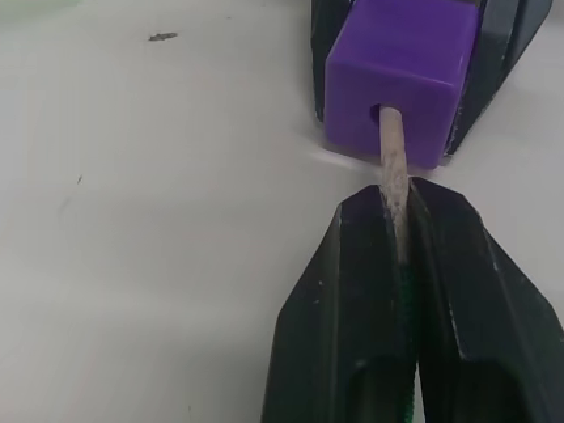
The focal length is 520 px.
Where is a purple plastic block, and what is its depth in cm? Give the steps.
Position in the image: (399, 54)
Opposite edges: (329, 56), (461, 89)
Size in pixels = √((461 − 329)² + (89 − 56)²) = 136 px
Real size ≈ 2.7 cm
Depth = focal length × real size / size in pixels = 520 × 2.7 / 136 = 10.3 cm
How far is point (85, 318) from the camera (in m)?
0.099
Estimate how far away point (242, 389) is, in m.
0.094
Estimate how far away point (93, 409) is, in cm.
9.1
